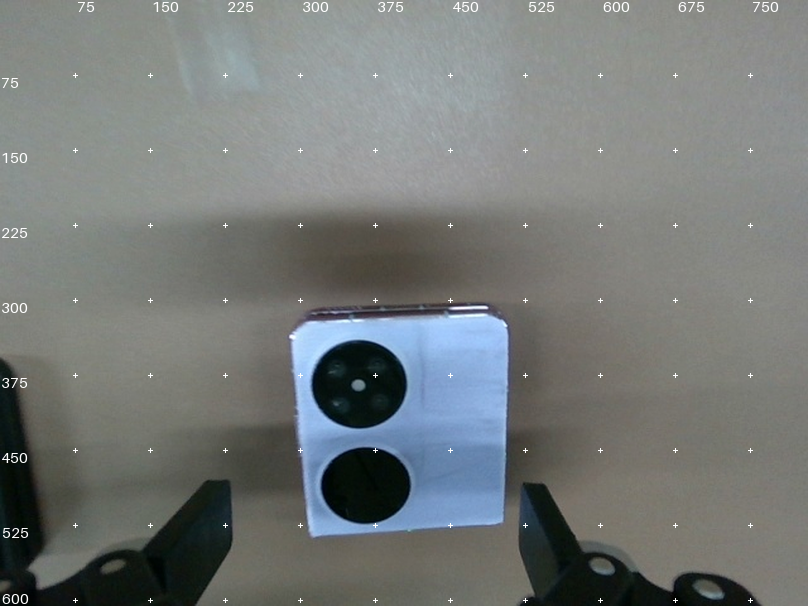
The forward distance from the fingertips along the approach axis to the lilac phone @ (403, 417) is 7 millimeters.
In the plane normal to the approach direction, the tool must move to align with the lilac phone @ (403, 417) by 9 millimeters to the right and 24 millimeters up.
